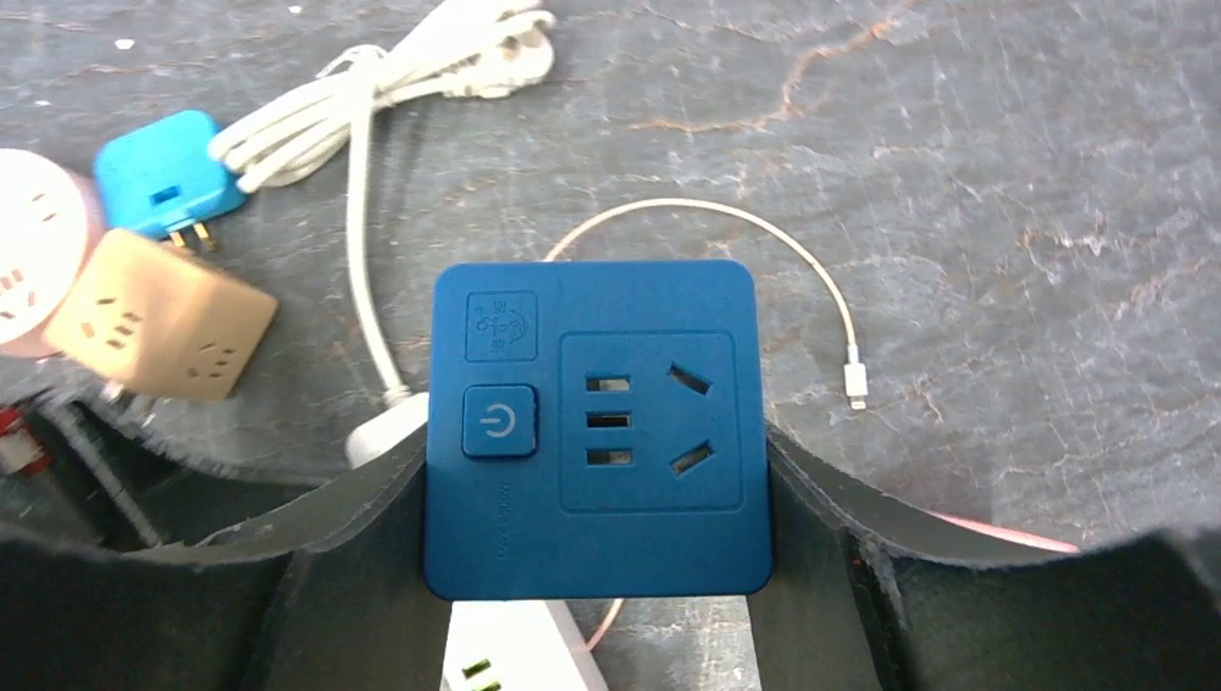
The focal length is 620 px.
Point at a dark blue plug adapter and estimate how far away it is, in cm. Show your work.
Position in the image: (595, 481)
Edge pixels: (428, 433), (763, 426)
Span in pixels = √((763 - 428)² + (433 - 426)²) = 335 px
True span ≈ 5.9 cm
Depth = focal length × true span / span in pixels = 620 × 5.9 / 335 = 10.9 cm
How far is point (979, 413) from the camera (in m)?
0.284
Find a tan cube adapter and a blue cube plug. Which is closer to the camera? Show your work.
Tan cube adapter: pixel (163, 323), depth ≈ 25.6 cm
Blue cube plug: pixel (167, 187), depth ≈ 30.7 cm
Depths: 25.6 < 30.7
Answer: tan cube adapter
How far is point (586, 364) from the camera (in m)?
0.111
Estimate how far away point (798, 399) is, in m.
0.290
